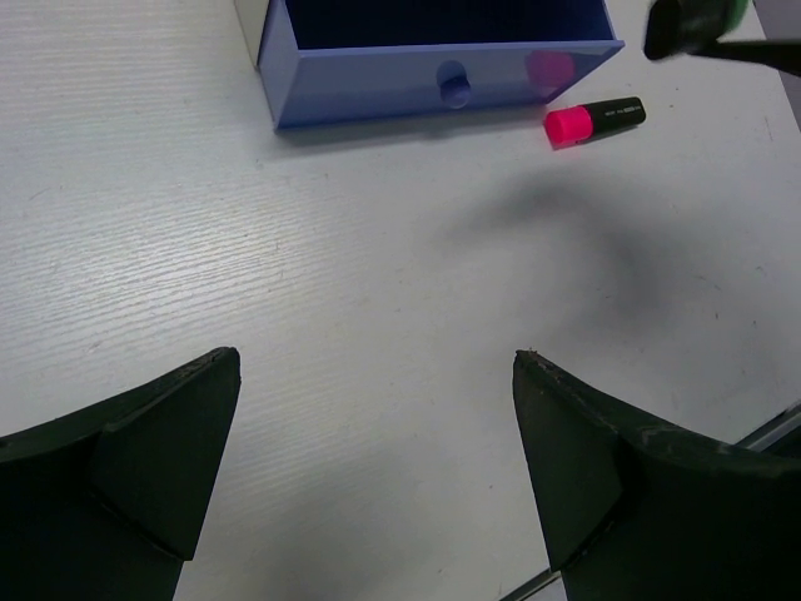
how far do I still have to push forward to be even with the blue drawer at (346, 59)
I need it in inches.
That'd be 6.6 in.
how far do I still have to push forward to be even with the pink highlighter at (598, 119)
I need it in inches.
That'd be 11.0 in.
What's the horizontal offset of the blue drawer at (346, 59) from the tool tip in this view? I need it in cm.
That's 1.8 cm left.
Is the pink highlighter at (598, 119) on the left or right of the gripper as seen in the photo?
For the pink highlighter at (598, 119), it's right.
